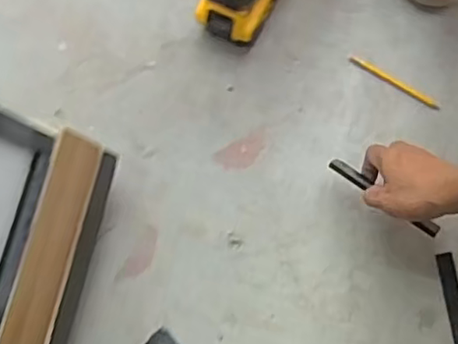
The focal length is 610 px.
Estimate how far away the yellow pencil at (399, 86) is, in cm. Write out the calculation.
Opposite edges: (350, 57), (439, 108)
True size across the line of sight ≈ 13.7 cm
Size in pixels = sqrt((439 - 350)^2 + (108 - 57)^2) = 103 px
Distance from the camera = focal length * true size / size in pixels = 610 * 13.7 / 103 = 81.1 cm
